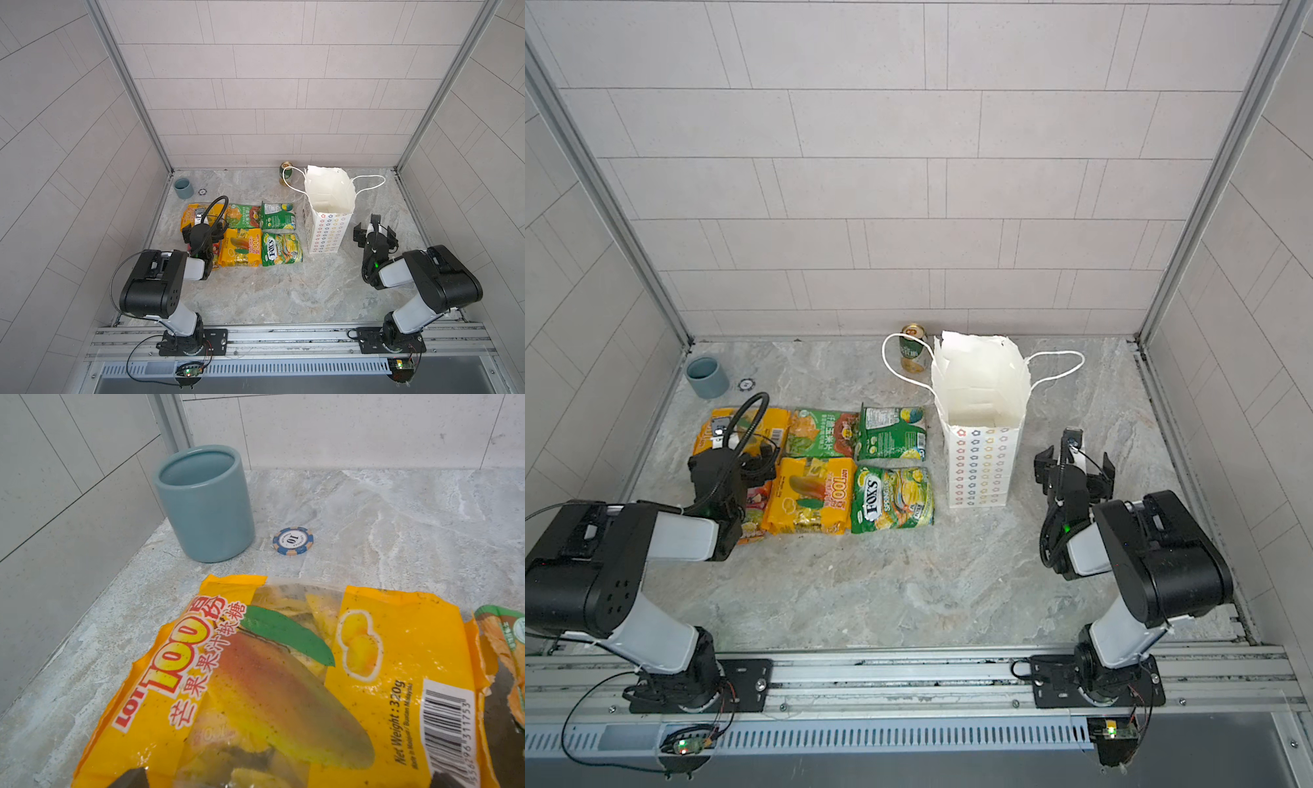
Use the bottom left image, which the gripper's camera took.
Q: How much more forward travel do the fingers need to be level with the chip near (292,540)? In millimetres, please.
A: I'd say 231 mm.
